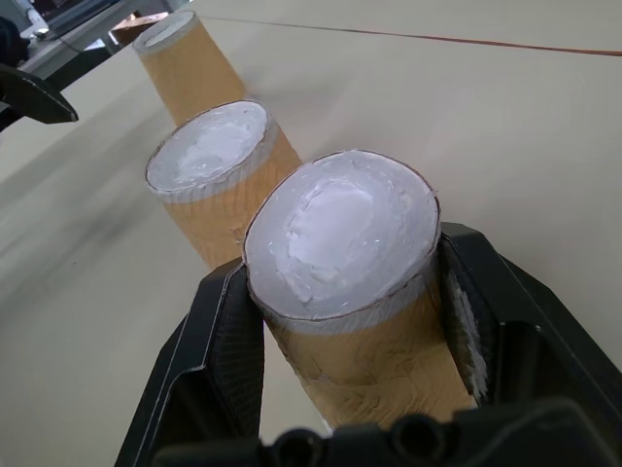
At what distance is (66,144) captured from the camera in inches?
15.66

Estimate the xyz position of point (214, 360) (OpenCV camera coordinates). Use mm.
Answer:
(-15, 21, 63)

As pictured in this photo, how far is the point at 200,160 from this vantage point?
5.25 inches

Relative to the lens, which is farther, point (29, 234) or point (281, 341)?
point (29, 234)

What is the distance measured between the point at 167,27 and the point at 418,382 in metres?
0.290

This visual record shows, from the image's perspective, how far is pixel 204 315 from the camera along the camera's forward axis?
0.072 metres

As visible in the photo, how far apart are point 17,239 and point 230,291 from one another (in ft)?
0.986

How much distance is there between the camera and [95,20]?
104.2cm

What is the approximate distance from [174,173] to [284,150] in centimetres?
4.0

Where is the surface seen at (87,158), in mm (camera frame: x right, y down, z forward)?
(-207, -72, 361)

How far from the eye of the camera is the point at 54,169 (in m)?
0.363

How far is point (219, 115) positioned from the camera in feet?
0.481

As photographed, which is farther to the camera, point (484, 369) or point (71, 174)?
point (71, 174)

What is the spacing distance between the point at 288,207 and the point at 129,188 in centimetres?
24.7

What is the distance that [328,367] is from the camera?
80 mm

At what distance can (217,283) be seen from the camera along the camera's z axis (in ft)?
0.274

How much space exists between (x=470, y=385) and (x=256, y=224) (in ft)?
0.201

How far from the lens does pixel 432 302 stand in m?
0.078

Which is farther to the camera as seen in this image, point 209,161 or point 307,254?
point 209,161

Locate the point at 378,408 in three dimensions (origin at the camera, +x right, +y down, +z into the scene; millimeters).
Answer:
(16, 39, 85)

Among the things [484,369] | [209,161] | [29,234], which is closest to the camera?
[484,369]

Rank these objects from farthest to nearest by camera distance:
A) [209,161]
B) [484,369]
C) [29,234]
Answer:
[29,234] > [209,161] > [484,369]

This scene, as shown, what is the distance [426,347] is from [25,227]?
338 mm
